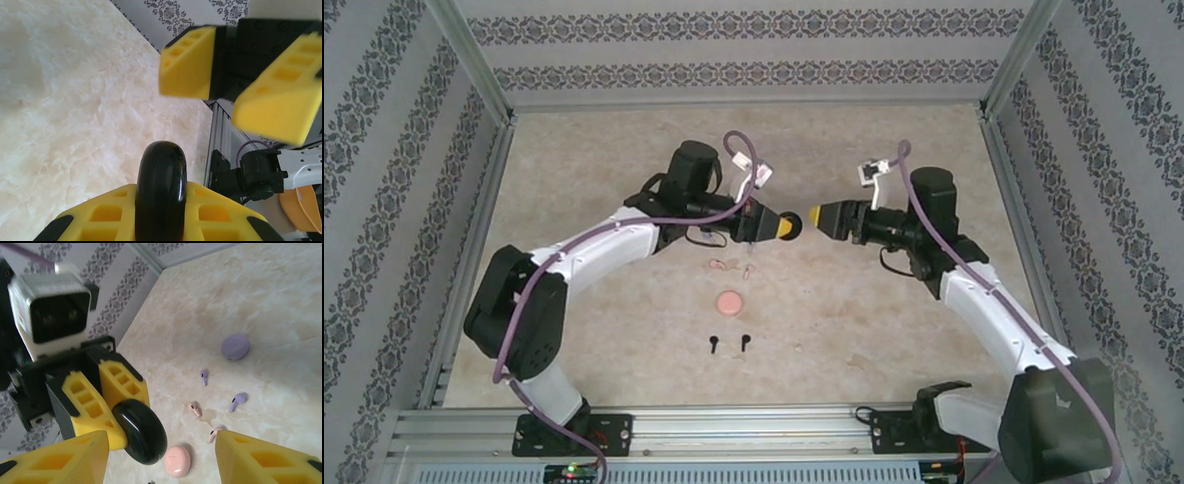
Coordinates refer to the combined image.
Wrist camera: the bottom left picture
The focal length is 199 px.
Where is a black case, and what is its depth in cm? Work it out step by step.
Position in the image: (139, 432)
Endpoints: (131, 399), (153, 464)
Size in pixels = sqrt((153 - 131)^2 + (464 - 399)^2) = 69 px
Actual size ≈ 4.7 cm
Depth = focal length * actual size / size in pixels = 199 * 4.7 / 69 = 13.6 cm
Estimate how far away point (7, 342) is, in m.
0.196
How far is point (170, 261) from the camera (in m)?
0.788
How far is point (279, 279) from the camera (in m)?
0.363
